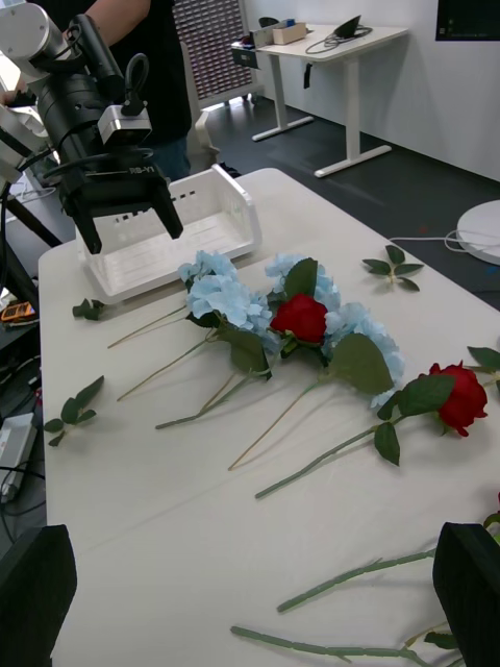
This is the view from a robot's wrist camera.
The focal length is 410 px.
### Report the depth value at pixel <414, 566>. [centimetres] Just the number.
41.5

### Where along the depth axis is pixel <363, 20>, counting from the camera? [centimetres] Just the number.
262.1

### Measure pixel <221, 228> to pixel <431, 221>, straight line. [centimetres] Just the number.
160.3

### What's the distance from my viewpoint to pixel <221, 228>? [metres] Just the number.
0.993

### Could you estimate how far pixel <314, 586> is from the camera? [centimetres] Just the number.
42.1

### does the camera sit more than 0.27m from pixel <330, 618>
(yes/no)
Yes

